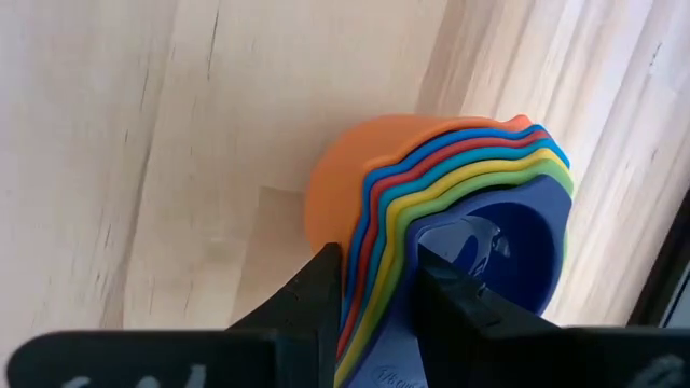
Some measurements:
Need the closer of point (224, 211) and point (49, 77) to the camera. Of point (224, 211) and point (49, 77), the lower depth value goes to point (49, 77).
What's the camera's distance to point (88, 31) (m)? The image puts point (88, 31) at a depth of 0.122 meters.
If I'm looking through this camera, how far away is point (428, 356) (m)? The estimated depth of point (428, 356) from the camera is 0.084 meters.
